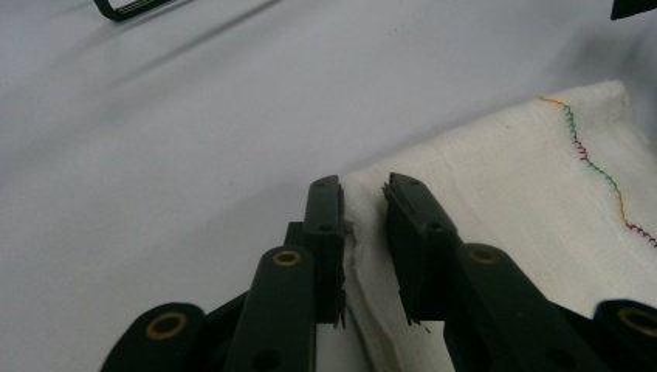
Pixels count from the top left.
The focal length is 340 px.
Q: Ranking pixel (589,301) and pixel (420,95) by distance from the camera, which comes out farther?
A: Pixel (420,95)
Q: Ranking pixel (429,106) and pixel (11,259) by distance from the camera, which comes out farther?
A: Pixel (429,106)
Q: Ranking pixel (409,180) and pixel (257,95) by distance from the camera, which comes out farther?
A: Pixel (257,95)
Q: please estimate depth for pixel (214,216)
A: Approximately 10.7 centimetres
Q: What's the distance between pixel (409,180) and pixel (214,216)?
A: Approximately 6.1 centimetres
